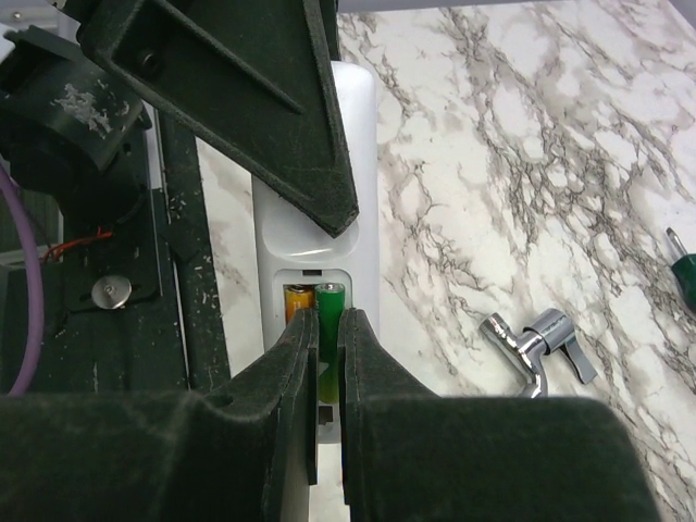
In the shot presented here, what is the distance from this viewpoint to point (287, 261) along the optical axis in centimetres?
14.4

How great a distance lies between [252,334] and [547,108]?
42.2cm

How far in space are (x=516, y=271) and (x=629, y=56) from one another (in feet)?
1.30

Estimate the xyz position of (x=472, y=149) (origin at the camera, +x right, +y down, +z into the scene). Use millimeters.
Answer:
(130, -121, 455)

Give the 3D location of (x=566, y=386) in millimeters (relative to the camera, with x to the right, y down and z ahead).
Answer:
(177, 101, 349)

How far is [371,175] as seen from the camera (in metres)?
0.14

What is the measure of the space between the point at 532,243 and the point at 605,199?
110mm

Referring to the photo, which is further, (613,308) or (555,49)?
(555,49)

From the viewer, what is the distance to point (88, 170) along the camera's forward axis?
0.912 ft

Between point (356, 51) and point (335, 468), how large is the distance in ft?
1.46

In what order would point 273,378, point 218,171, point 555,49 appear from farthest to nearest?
1. point 555,49
2. point 218,171
3. point 273,378

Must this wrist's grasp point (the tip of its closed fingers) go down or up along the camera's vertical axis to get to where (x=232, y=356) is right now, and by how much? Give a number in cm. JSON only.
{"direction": "down", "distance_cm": 5.2}

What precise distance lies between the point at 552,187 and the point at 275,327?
39.1 cm

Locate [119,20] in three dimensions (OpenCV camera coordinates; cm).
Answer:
(-6.1, -6.4, 11.0)

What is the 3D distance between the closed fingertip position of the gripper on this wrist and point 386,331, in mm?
211

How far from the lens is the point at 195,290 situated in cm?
36.6

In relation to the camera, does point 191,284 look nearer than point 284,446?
No

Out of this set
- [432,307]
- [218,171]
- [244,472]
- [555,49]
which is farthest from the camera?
[555,49]

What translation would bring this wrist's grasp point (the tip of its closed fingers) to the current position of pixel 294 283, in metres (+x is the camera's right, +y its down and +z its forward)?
(-0.013, -0.013, -0.003)

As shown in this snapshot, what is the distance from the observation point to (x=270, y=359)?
9.7cm

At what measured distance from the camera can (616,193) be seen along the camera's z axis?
0.45 m

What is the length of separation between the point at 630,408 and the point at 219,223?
14.99 inches

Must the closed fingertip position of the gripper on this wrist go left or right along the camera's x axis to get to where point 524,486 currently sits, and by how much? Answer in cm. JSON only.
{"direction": "right", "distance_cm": 1.8}

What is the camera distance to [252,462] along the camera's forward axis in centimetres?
5.2

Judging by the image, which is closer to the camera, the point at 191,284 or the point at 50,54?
the point at 50,54

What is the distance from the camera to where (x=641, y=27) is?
0.59 m

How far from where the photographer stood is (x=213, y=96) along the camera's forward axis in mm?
125
